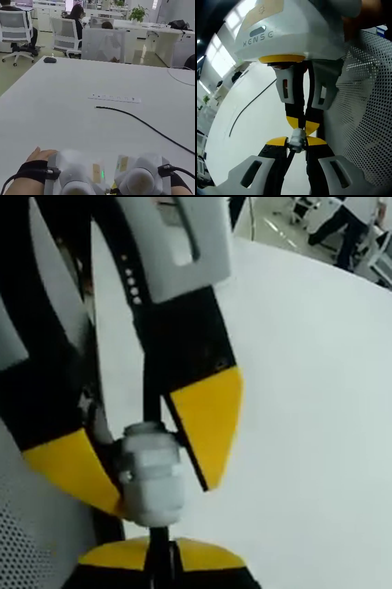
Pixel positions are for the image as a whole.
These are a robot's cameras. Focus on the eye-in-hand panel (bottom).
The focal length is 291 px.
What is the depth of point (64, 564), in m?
0.180
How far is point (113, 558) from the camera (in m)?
0.084
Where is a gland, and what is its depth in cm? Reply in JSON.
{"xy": [149, 471], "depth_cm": 7.5}
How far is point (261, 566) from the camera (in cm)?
20.5
